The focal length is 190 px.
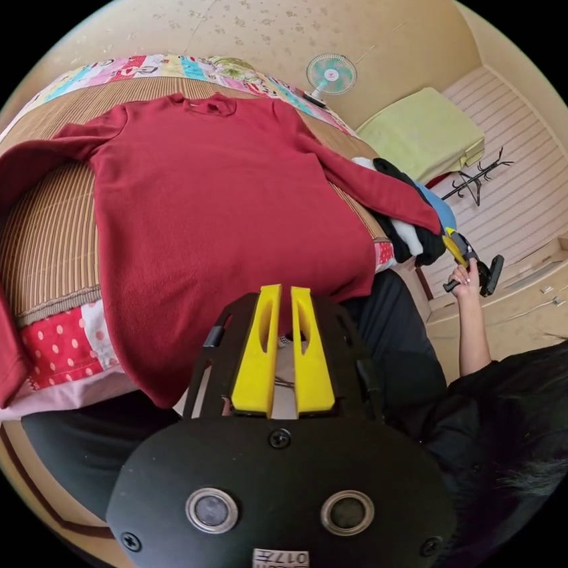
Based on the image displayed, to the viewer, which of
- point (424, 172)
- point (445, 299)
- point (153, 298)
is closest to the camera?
point (153, 298)

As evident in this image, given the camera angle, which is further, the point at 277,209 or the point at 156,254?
the point at 277,209

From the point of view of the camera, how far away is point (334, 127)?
0.92m

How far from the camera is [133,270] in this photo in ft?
0.48

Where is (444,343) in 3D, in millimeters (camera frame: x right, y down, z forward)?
(1174, 424, 1031)

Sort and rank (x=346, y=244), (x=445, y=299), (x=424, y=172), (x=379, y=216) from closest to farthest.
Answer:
(x=346, y=244), (x=379, y=216), (x=424, y=172), (x=445, y=299)

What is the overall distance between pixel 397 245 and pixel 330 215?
0.33 m

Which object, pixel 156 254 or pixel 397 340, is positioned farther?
pixel 397 340

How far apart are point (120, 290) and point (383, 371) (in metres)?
0.45

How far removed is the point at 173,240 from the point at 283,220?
0.17 metres

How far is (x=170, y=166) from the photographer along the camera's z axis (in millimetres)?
216

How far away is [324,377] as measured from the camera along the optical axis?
6.9 centimetres

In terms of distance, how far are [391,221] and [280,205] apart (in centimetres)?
42.1

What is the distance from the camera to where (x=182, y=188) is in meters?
0.21

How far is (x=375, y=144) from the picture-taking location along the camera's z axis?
1681mm

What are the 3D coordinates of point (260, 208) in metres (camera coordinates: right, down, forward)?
(-0.036, -0.114, 0.272)

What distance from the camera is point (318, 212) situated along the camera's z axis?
0.34 meters

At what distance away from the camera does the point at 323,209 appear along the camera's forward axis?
0.36 metres

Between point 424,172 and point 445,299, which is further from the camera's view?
point 445,299

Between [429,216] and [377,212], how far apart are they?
188 mm

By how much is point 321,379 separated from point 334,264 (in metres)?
0.28

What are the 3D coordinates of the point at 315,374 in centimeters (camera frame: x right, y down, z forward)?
(1.3, 3.7, 7.0)

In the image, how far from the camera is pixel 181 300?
173 millimetres
